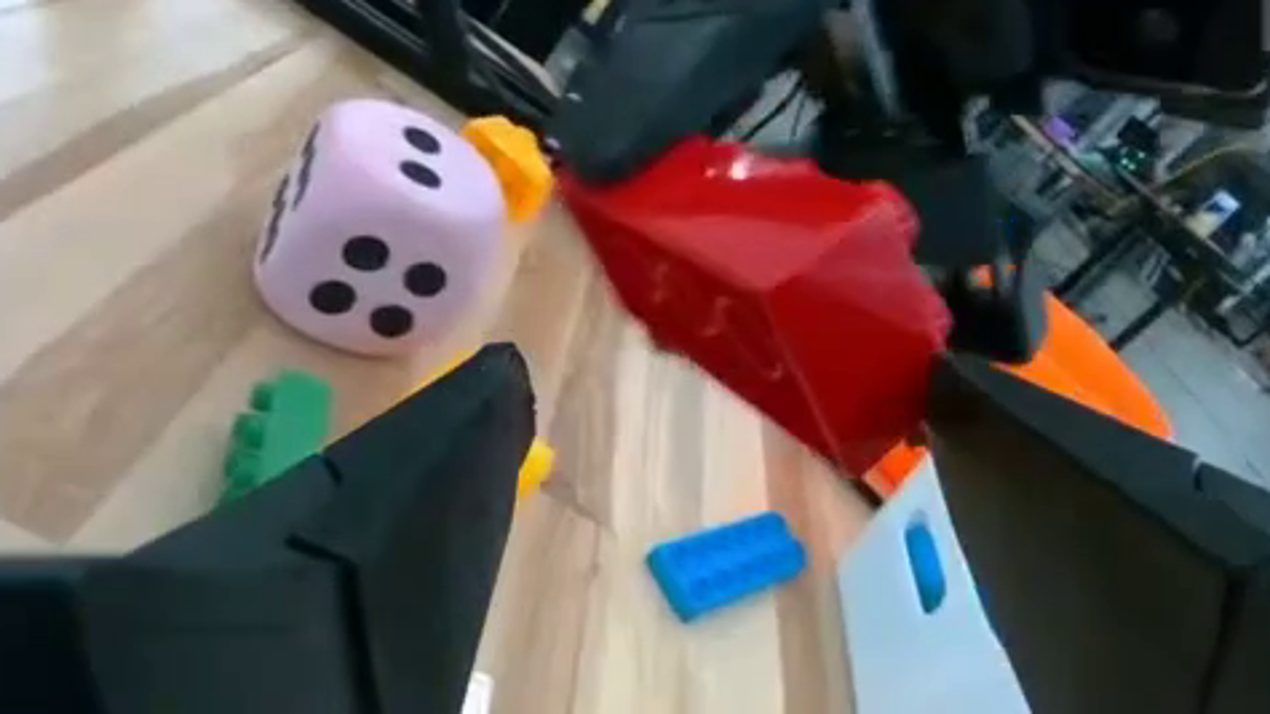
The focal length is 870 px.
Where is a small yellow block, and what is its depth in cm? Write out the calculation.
Pixel: (506, 143)
Opposite edges: (489, 119), (540, 207)
Size in the image = sqrt((540 - 489)^2 + (207 - 119)^2) = 102 px
Actual size ≈ 6.3 cm
Depth = focal length * actual size / size in the image = 870 * 6.3 / 102 = 53.7 cm
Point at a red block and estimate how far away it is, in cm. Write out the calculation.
Pixel: (749, 247)
Opposite edges: (699, 361), (824, 175)
Size in the image = sqrt((824 - 699)^2 + (361 - 175)^2) = 224 px
Actual size ≈ 3.1 cm
Depth = focal length * actual size / size in the image = 870 * 3.1 / 224 = 12.0 cm
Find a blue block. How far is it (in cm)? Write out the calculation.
Pixel: (739, 557)
Opposite edges: (713, 528), (742, 597)
Size in the image = sqrt((742 - 713)^2 + (597 - 528)^2) = 75 px
Actual size ≈ 3.2 cm
Depth = focal length * actual size / size in the image = 870 * 3.2 / 75 = 37.1 cm
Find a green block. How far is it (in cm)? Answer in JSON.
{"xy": [282, 429], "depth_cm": 27.2}
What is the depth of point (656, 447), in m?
0.442
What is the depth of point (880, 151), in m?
0.188
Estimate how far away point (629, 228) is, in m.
0.125
